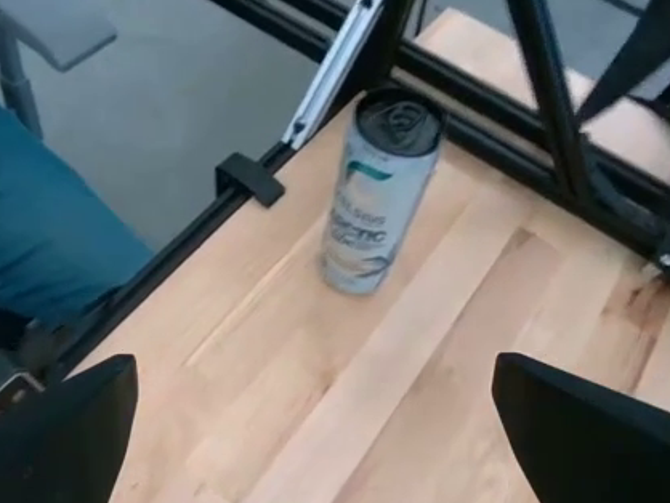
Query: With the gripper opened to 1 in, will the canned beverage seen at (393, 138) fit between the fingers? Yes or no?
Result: No.
